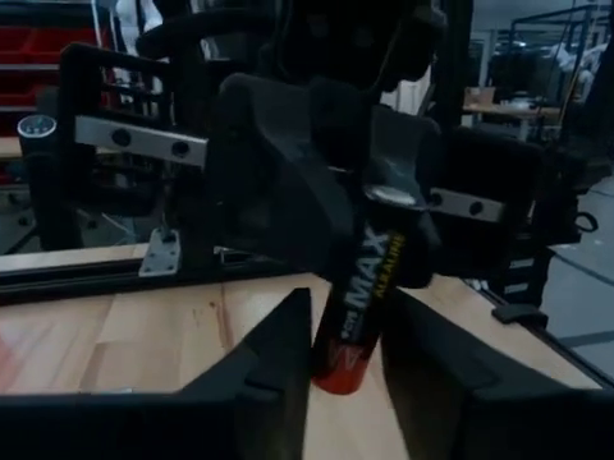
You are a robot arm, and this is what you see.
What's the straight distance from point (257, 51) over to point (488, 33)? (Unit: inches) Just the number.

201.1

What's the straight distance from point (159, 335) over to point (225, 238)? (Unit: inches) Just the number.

14.5

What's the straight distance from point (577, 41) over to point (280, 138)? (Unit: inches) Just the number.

207.0

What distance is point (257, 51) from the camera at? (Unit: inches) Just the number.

8.4

